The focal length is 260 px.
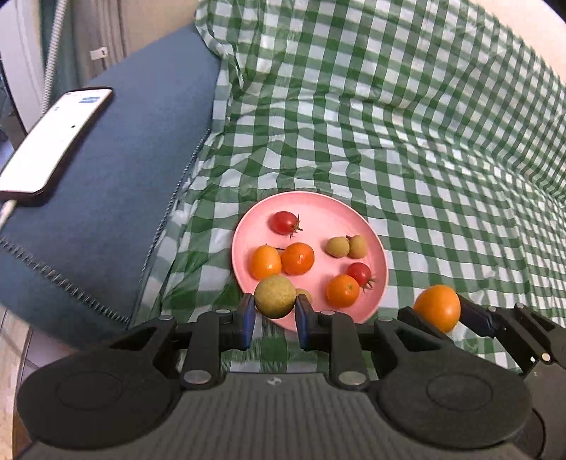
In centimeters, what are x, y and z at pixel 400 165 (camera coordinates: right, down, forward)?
(25.5, -14.6, 48.2)

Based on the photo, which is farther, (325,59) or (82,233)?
(325,59)

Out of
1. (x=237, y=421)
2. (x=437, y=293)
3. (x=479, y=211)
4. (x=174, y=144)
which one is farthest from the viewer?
(x=479, y=211)

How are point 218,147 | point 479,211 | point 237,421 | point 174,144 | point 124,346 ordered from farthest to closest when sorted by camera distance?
point 479,211 → point 218,147 → point 174,144 → point 124,346 → point 237,421

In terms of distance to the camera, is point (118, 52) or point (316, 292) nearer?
point (316, 292)

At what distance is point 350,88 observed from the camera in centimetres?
53.0

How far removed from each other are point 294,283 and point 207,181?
7.77 inches

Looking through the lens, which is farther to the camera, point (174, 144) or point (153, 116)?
point (174, 144)

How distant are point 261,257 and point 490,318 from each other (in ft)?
0.78

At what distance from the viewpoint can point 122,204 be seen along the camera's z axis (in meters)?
0.21

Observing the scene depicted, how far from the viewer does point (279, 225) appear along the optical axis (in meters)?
0.34

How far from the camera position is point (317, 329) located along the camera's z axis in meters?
0.10

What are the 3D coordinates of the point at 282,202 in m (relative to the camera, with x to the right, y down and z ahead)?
(0.009, -0.048, 0.365)

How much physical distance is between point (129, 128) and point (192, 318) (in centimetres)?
21.0

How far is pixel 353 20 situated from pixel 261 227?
0.52m

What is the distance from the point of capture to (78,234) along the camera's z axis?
0.542 ft

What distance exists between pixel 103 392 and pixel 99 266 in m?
0.17

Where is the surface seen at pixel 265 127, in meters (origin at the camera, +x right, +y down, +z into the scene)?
(-0.021, -0.211, 0.476)

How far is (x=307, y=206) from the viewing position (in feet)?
1.23

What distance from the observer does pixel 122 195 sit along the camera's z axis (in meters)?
0.21

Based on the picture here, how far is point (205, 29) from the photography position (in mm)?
382

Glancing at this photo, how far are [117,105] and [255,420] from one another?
12.06 inches

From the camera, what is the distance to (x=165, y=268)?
275 millimetres
